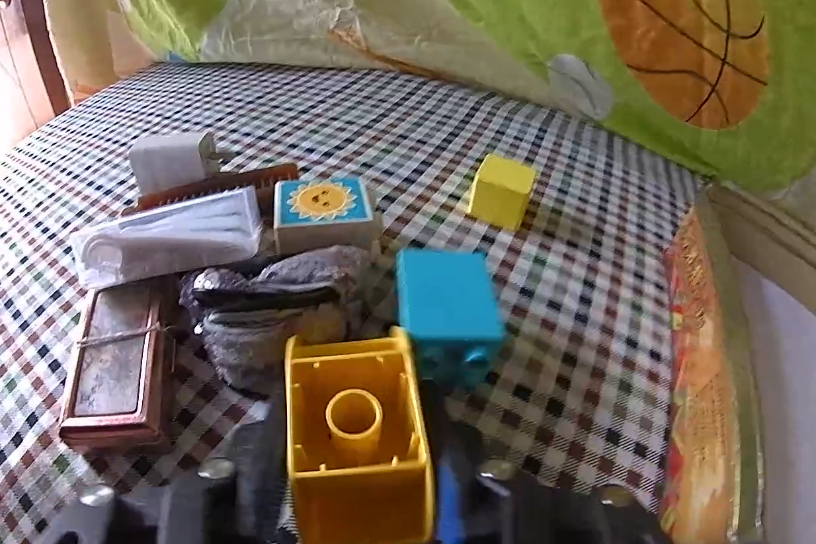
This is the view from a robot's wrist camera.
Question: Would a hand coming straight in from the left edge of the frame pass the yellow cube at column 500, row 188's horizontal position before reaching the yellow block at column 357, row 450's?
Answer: No

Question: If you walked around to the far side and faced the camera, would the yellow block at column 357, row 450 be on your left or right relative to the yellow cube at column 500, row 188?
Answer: Right

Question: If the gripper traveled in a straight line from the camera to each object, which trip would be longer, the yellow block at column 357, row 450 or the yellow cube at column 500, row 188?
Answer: The yellow cube

